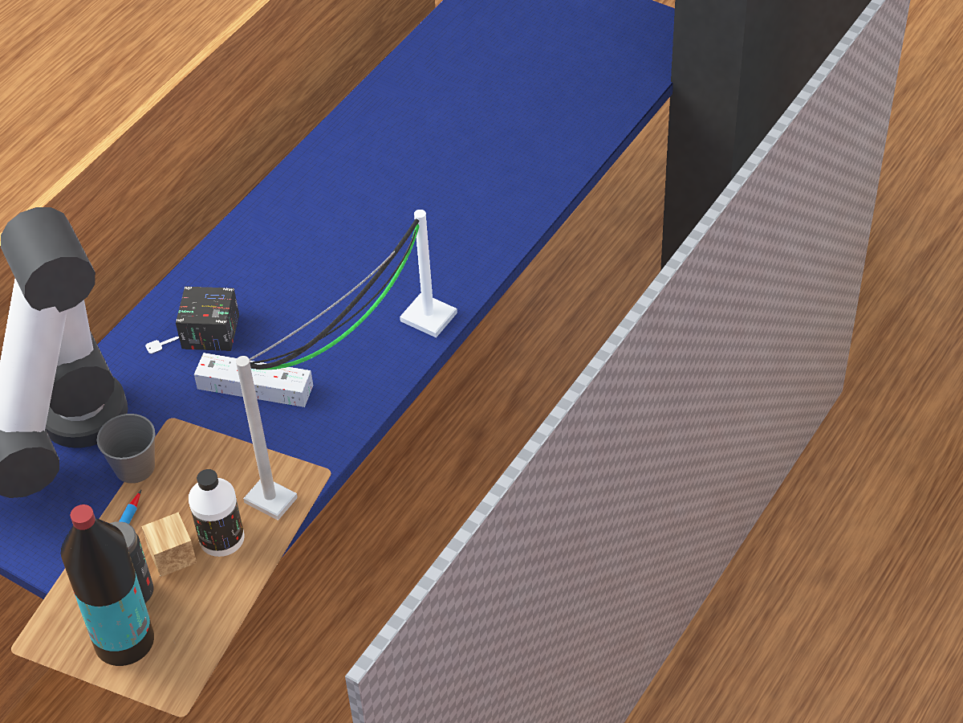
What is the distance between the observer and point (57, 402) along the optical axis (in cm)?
285.3

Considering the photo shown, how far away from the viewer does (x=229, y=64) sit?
11.210ft

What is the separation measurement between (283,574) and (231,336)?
918mm

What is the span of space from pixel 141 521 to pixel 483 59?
1186 mm

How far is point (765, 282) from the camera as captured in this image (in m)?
3.211

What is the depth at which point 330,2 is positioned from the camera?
363.0cm

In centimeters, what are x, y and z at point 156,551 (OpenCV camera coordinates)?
(-47.8, 28.0, 273.5)

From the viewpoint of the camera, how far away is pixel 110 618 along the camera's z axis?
2.582 metres

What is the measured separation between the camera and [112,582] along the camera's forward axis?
2.529m

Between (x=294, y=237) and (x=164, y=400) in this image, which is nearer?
(x=164, y=400)

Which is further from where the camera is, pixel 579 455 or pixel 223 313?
pixel 223 313

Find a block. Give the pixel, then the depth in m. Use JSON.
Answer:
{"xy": [169, 544], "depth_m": 2.742}

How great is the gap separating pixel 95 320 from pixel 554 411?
112.8 cm

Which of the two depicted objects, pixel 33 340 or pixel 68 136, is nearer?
pixel 33 340

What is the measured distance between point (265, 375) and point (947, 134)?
2321mm

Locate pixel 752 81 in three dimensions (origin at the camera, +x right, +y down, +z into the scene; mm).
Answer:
(500, -516, 3427)

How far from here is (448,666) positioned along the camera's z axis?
2.583 metres

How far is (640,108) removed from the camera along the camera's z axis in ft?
11.212
